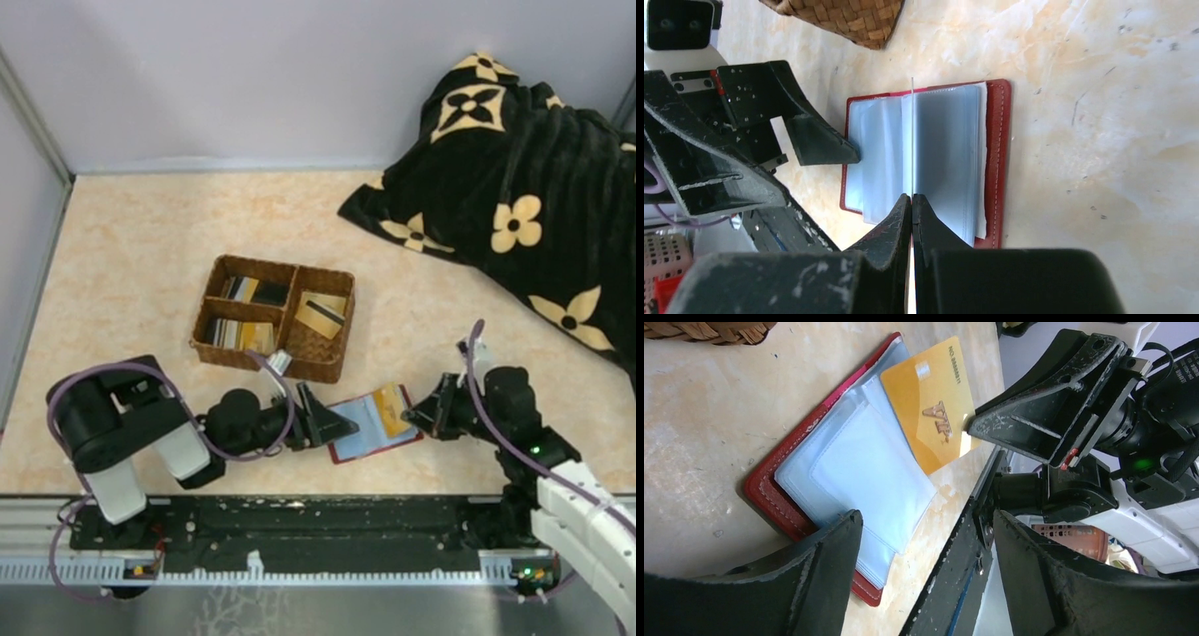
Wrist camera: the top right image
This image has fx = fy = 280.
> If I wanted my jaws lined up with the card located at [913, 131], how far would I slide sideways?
Left: 0.2cm.
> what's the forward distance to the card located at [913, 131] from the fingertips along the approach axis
Around 6.2cm.
